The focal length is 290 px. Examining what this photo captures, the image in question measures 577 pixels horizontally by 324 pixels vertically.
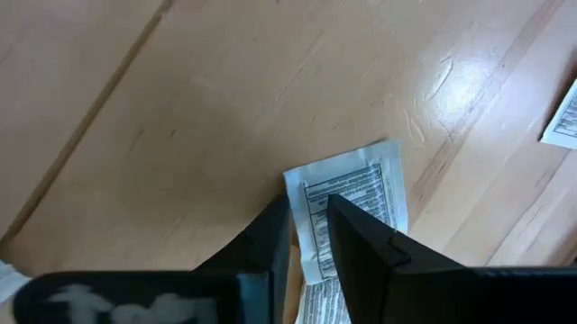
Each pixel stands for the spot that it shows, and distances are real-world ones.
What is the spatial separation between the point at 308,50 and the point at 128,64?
0.049 metres

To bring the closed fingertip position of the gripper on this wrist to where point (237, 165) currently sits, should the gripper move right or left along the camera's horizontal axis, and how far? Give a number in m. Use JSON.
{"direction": "left", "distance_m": 0.026}

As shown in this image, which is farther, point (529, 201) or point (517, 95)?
point (529, 201)

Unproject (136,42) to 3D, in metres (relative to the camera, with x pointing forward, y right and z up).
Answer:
(0.068, -0.035, 0.028)

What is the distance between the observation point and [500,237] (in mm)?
183

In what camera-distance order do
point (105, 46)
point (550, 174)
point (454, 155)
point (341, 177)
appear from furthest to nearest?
point (550, 174), point (454, 155), point (341, 177), point (105, 46)

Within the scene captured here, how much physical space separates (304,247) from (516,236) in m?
0.167

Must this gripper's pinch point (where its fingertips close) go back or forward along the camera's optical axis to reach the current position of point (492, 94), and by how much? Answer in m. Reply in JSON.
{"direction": "forward", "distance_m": 0.022}

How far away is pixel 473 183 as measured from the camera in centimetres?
14.9

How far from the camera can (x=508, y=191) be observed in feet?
0.549

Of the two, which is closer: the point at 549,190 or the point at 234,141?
the point at 234,141

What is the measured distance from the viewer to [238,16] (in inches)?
2.98

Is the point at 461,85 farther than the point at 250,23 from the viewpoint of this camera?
Yes

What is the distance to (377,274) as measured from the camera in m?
0.067

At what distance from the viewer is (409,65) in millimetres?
105

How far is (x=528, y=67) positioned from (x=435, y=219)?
3.27 inches

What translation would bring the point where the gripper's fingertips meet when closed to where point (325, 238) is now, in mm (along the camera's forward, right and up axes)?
(3, 4, -12)

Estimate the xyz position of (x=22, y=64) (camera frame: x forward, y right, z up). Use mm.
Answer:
(61, -56, 20)

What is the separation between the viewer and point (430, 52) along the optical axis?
0.108 metres

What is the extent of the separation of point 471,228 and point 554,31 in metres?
0.104

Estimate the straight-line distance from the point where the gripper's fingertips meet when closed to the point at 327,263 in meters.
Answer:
0.025

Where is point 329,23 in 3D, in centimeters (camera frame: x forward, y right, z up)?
(8.7, 1.3, 4.1)

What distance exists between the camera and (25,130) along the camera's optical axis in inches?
2.57

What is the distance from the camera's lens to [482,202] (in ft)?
0.521

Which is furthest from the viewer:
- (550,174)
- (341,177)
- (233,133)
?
(550,174)

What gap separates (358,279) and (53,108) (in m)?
0.085

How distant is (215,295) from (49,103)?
0.203 ft
